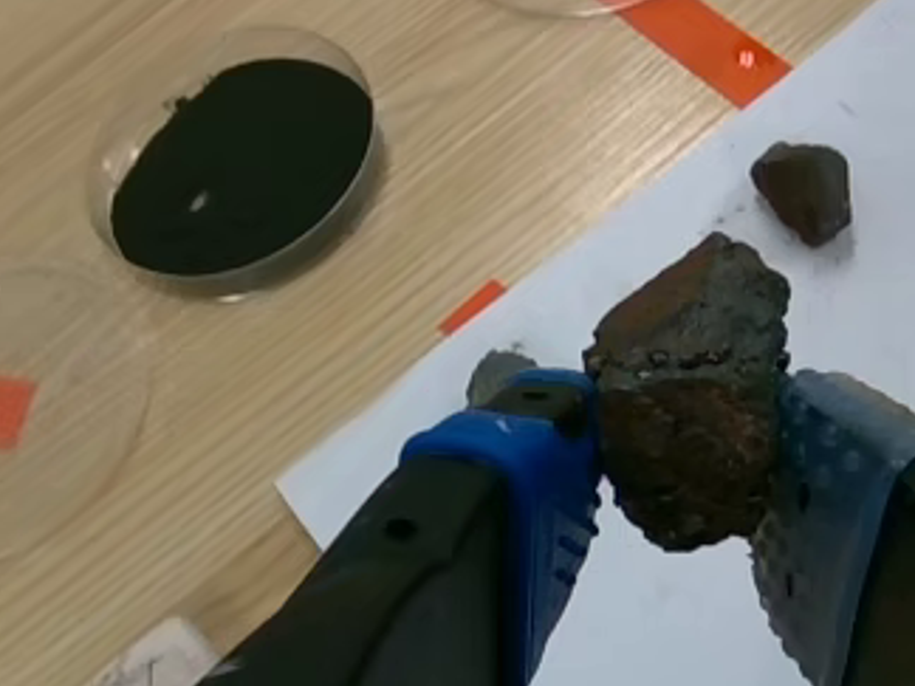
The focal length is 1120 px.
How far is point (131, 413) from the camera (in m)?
0.29
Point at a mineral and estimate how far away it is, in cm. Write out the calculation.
Position in the image: (690, 379)
Endpoints: (686, 258), (686, 549)
Size in the image = 549 - 258 = 291 px
Real size ≈ 3.5 cm
Depth = focal length · real size / size in the image = 1120 · 3.5 / 291 = 13.5 cm
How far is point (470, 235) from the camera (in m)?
0.29
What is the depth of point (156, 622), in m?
0.26
